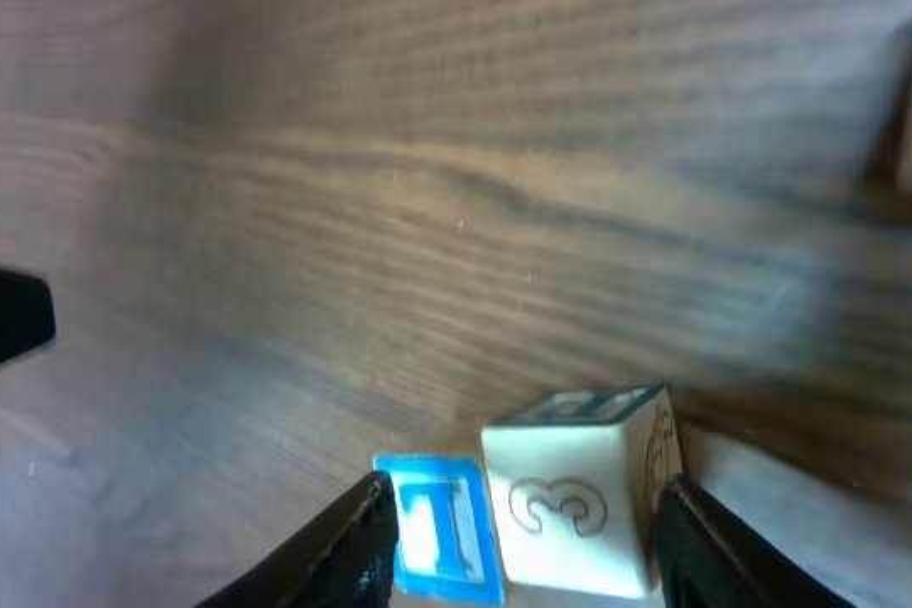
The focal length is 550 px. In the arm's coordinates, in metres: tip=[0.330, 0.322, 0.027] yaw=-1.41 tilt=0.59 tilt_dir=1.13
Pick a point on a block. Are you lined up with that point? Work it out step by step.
Block: pixel (583, 458)
Going straight down, the gripper lands at: (534, 493)
Error right in the picture: about 0.009 m
Error up in the picture: about 0.009 m
Picture right, in the arm's axes = (cos(yaw), sin(yaw)) = (cos(-1.41), sin(-1.41)) = (0.160, -0.987)
Picture up, in the arm's axes = (-sin(yaw), cos(yaw)) = (0.987, 0.160)
Move = error right * picture right + error up * picture up = 0.009 * (0.160, -0.987) + 0.009 * (0.987, 0.160) = (0.010, -0.007) m
New position = tip + move = (0.330, 0.322) + (0.010, -0.007) = (0.340, 0.315) m
Distance to move = sqrt(0.010^2 + (-0.007)^2) = 0.012 m
Lined up (within 0.02 m)? 0.012 < 0.02, so yes
